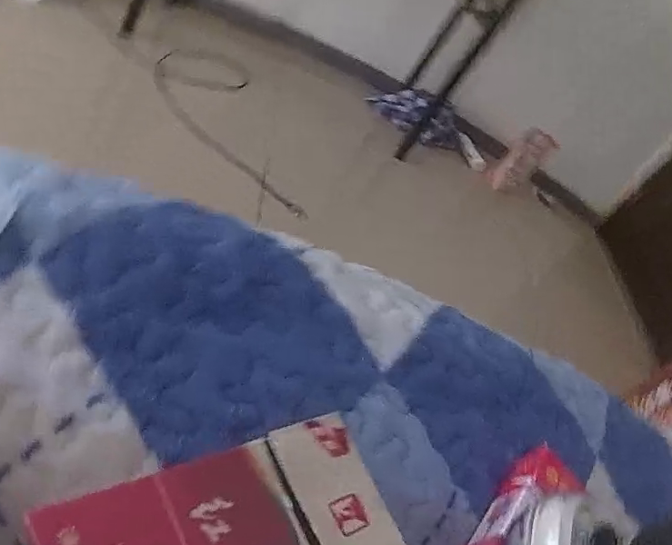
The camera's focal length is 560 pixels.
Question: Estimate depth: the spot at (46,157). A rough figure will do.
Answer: Estimated at 93 centimetres.

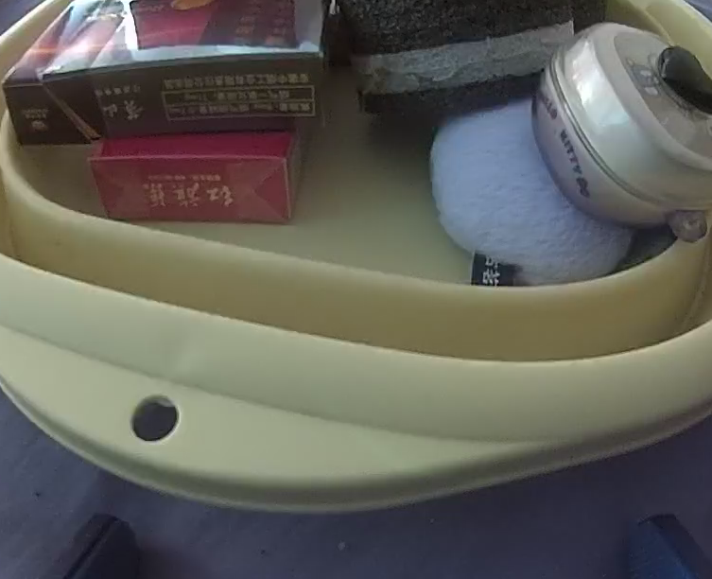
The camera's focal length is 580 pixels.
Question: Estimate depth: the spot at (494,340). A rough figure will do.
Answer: Estimated at 11 centimetres.

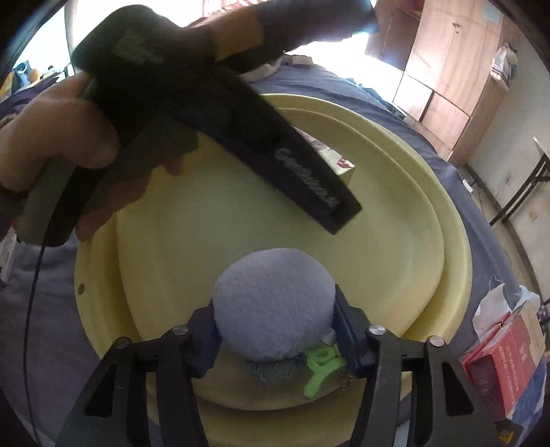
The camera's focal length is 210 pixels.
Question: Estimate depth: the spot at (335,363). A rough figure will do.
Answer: Estimated at 7 centimetres.

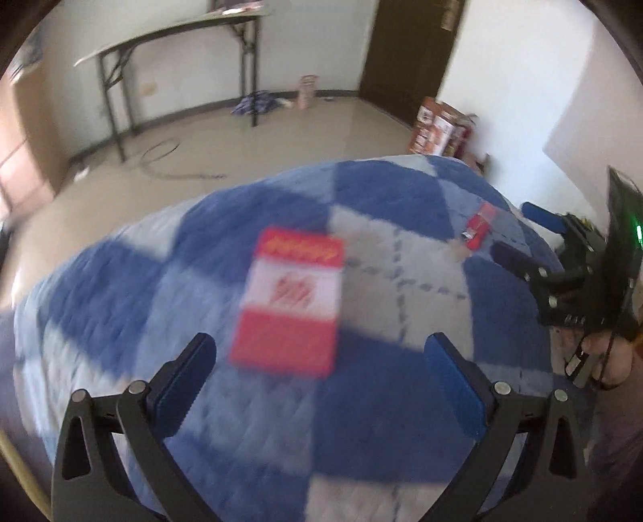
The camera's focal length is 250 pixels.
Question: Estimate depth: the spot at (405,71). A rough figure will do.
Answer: Estimated at 132 centimetres.

